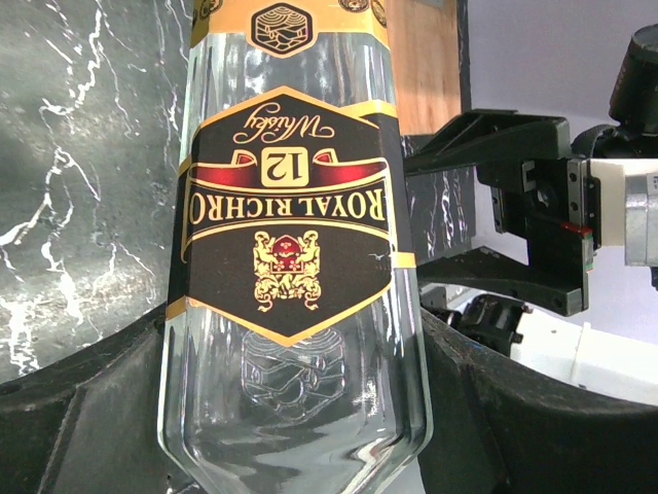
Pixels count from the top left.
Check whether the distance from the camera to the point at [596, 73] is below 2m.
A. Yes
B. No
A.
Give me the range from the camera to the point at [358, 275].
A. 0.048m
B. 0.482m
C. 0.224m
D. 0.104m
D.
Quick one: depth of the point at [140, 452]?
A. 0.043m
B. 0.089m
B.
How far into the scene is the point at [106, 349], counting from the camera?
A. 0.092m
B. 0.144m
A.
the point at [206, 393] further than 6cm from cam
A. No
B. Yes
B.
